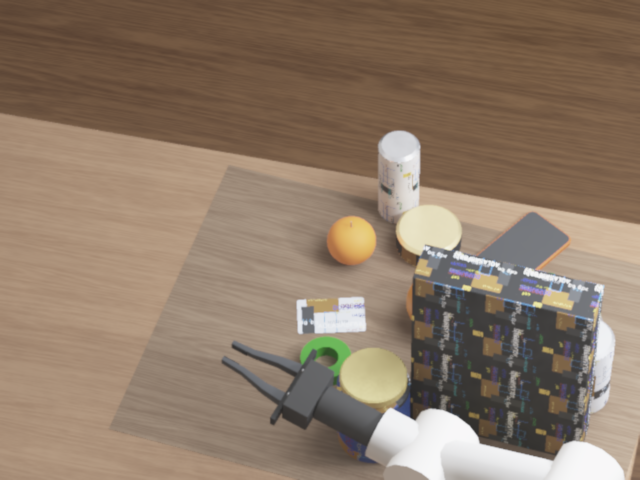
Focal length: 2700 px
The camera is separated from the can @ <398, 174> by three hundred forty-seven centimetres.
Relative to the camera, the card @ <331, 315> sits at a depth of three hundred forty-six centimetres.
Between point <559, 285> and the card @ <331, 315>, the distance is forty-three centimetres.
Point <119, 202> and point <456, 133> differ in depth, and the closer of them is point <119, 202>.
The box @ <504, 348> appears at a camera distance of three hundred eighteen centimetres.
